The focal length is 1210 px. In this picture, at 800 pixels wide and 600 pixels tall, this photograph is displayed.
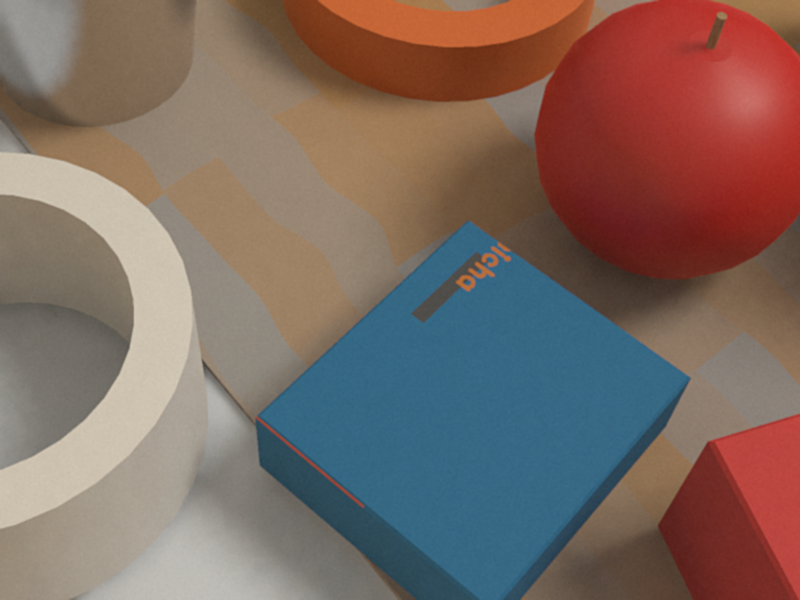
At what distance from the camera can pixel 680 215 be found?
0.989 ft

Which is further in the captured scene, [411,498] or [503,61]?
[503,61]

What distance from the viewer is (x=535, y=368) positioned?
297 mm

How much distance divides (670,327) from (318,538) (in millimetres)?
116

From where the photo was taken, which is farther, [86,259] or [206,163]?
[206,163]

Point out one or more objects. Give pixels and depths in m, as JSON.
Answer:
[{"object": "box", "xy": [468, 423], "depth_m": 0.288}]

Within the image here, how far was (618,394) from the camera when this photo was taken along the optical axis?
0.295m

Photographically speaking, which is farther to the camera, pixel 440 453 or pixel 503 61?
pixel 503 61

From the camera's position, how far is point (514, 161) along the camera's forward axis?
0.370 meters

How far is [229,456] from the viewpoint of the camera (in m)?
0.313

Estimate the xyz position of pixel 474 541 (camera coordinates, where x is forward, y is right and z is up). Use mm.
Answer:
(272, 17, -54)

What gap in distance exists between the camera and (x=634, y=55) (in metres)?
0.304

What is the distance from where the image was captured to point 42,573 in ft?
0.884

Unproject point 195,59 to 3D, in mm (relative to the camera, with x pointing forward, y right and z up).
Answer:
(386, -65, 77)

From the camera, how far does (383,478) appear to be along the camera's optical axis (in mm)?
279

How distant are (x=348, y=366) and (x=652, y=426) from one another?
0.076 m

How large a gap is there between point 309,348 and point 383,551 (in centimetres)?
6.7

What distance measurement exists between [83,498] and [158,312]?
0.046 metres
